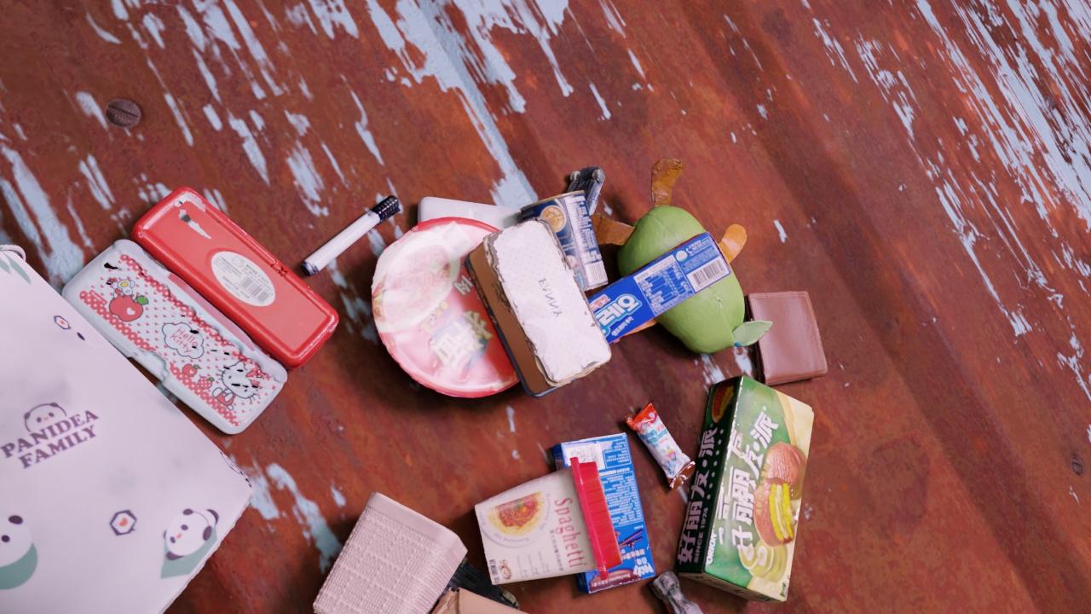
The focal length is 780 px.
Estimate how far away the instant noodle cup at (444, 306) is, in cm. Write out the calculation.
Endpoints: (448, 216), (448, 396)
Real span ≈ 18.8 cm
Span in pixels = 396 − 216 = 180 px
Distance = focal length × real span / span in pixels = 780 × 18.8 / 180 = 81.5 cm
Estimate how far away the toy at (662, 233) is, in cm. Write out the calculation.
Endpoints: (654, 163), (725, 349)
Real span ≈ 24.0 cm
Span in pixels = √((725 − 654)² + (349 − 163)²) = 199 px
Distance = focal length × real span / span in pixels = 780 × 24.0 / 199 = 94.1 cm
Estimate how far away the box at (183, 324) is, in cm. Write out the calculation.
Endpoints: (111, 244), (278, 393)
Real span ≈ 20.9 cm
Span in pixels = √((278 − 111)² + (393 − 244)²) = 224 px
Distance = focal length × real span / span in pixels = 780 × 20.9 / 224 = 72.8 cm
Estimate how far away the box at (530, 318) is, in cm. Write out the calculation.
Endpoints: (500, 230), (573, 381)
Real span ≈ 17.0 cm
Span in pixels = √((573 − 500)² + (381 − 230)²) = 168 px
Distance = focal length × real span / span in pixels = 780 × 17.0 / 168 = 78.9 cm
